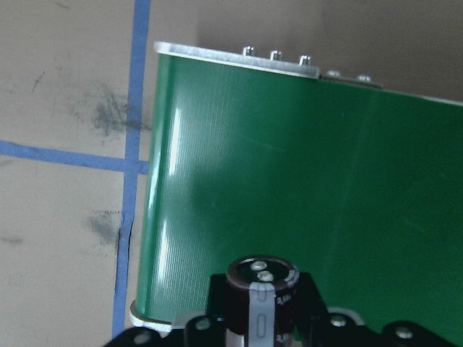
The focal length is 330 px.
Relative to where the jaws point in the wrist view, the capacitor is 2 cm up.
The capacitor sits 13 cm from the camera.
